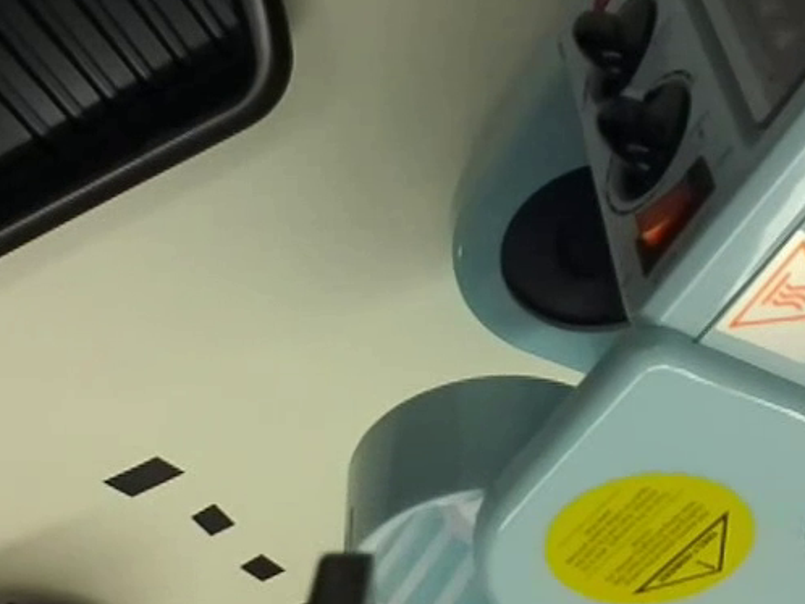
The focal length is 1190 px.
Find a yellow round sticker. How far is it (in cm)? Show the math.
Location: (652, 540)
Edges: (547, 539), (752, 539)
Size in pixels = 752 - 547 = 205 px
Actual size ≈ 6.3 cm
Distance = focal length × actual size / size in pixels = 1190 × 6.3 / 205 = 36.6 cm
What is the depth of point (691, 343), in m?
0.317
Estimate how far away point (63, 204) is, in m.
0.482
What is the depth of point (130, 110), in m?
0.468
